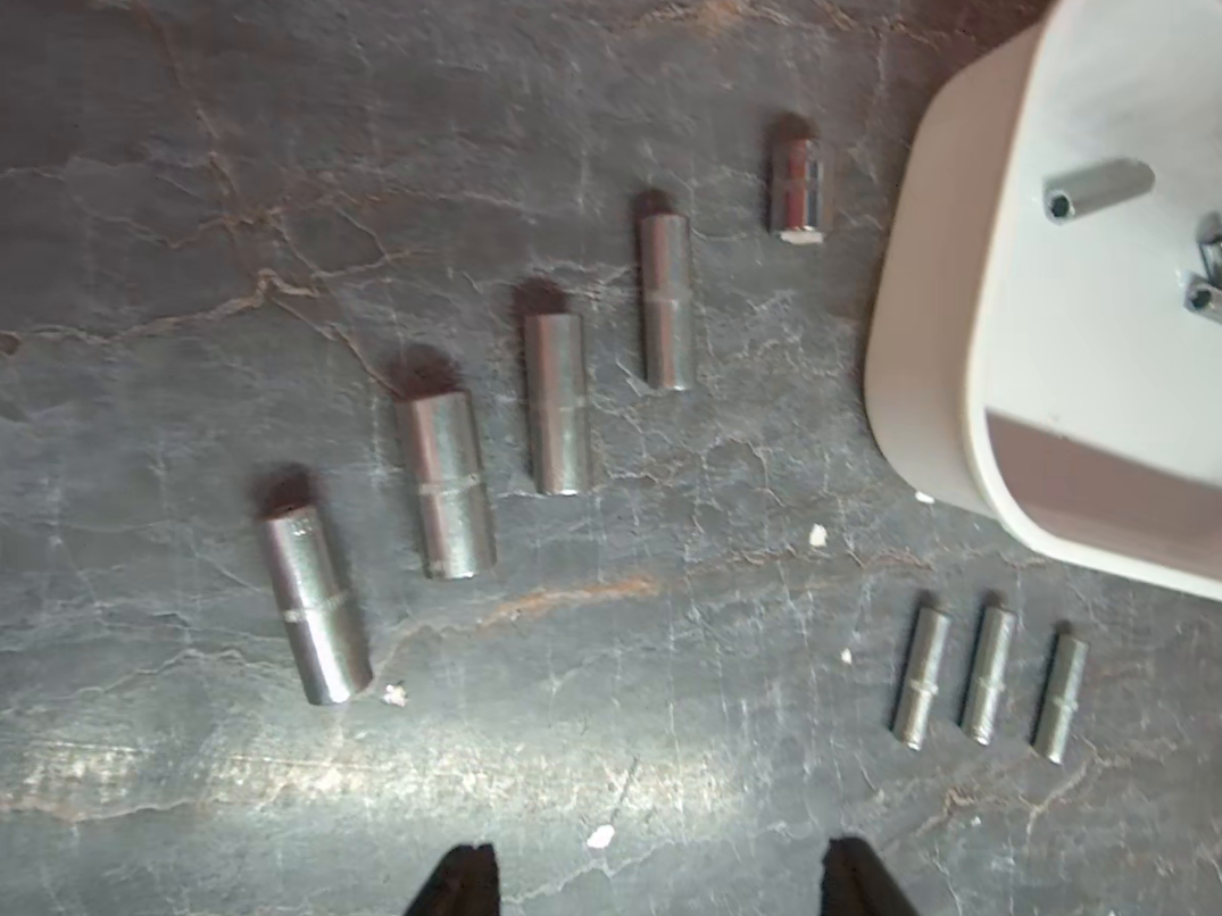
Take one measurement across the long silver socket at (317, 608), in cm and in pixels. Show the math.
Real size ~ 4.8 cm
Edge pixels: (288, 509), (345, 700)
Apparent size = sqrt((345 - 288)**2 + (700 - 509)**2) = 199 px
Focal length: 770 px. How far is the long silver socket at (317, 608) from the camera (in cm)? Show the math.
Distance = focal length * real size / apparent size = 770 * 4.8 / 199 = 18.6 cm
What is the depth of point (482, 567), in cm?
20.4
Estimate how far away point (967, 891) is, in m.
0.31
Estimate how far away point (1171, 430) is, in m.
0.33
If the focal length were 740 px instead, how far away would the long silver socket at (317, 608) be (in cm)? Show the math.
Distance = focal length * real size / apparent size = 740 * 4.8 / 199 = 17.8 cm
